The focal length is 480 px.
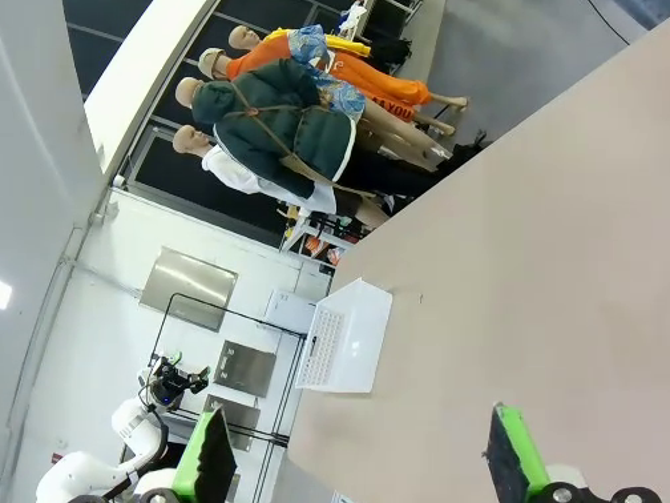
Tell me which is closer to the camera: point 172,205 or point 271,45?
point 271,45

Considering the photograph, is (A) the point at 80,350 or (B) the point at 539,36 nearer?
(B) the point at 539,36

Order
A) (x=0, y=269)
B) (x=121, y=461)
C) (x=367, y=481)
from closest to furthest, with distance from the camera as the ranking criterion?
(x=367, y=481) < (x=0, y=269) < (x=121, y=461)

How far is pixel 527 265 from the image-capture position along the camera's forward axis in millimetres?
545

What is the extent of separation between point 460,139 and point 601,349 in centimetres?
280.7

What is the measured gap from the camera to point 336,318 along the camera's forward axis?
3.660ft

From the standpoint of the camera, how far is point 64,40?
223.4 centimetres

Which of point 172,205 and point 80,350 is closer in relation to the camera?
point 80,350

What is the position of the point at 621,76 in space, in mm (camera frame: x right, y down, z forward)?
(333, -211, 473)

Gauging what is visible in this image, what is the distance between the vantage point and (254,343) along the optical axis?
4303mm

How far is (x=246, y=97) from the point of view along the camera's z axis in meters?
2.14

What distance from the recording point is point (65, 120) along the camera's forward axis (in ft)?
9.03

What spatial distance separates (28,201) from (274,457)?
2.97 metres

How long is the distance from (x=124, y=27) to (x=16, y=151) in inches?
99.51

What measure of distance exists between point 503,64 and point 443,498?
2.85m

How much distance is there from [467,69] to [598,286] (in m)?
3.27

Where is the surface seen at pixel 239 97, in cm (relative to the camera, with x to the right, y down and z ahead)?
(-43.9, -70.7, 212.3)

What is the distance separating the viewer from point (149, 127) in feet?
14.68

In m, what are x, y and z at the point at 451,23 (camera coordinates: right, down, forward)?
(1.050, -2.125, 4.056)

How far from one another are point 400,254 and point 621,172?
546 millimetres

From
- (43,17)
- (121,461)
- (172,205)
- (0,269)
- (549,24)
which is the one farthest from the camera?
(172,205)

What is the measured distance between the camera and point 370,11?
528.7 centimetres

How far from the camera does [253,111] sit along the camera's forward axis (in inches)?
83.94
